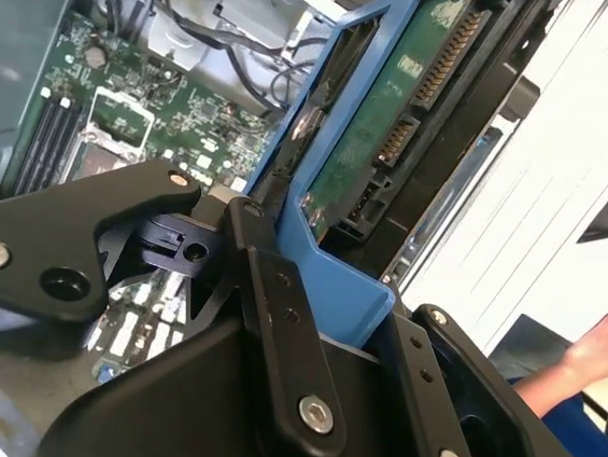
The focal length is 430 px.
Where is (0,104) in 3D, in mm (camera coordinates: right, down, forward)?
(-287, -118, 388)

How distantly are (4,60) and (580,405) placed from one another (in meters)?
1.367

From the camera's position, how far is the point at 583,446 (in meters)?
0.932

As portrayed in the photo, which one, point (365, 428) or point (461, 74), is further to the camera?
point (461, 74)

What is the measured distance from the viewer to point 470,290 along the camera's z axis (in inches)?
25.31

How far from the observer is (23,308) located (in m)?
0.059

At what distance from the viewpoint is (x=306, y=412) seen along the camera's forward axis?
65 millimetres

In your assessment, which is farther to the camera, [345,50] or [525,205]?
[525,205]

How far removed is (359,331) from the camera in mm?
115

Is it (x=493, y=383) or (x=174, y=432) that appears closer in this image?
(x=174, y=432)

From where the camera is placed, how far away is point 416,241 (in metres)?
0.410

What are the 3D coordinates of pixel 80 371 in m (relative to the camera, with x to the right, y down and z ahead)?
(-0.035, 0.022, 0.065)

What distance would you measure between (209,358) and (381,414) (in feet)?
0.126

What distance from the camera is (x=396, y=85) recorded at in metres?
0.121

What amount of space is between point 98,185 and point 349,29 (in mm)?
132

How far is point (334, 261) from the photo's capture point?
11.3cm

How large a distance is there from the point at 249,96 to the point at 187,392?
462 mm
